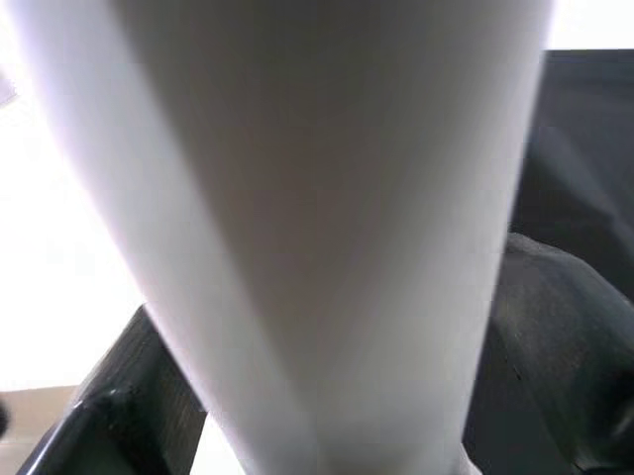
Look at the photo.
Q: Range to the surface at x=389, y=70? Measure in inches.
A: Relative to the camera, the surface at x=389, y=70 sits at a depth of 1.8 in.
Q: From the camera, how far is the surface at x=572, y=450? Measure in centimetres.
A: Seen from the camera, the surface at x=572, y=450 lies at a depth of 6.3 cm.
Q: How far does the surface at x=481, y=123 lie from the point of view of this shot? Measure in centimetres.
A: Looking through the camera, the surface at x=481, y=123 is about 6.1 cm away.
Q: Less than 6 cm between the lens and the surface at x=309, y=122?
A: yes
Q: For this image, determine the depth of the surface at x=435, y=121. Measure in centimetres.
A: From the viewpoint of this photo, the surface at x=435, y=121 is 5.0 cm away.
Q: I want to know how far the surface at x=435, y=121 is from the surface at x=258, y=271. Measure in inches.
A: The estimated distance from the surface at x=258, y=271 to the surface at x=435, y=121 is 1.2 in.
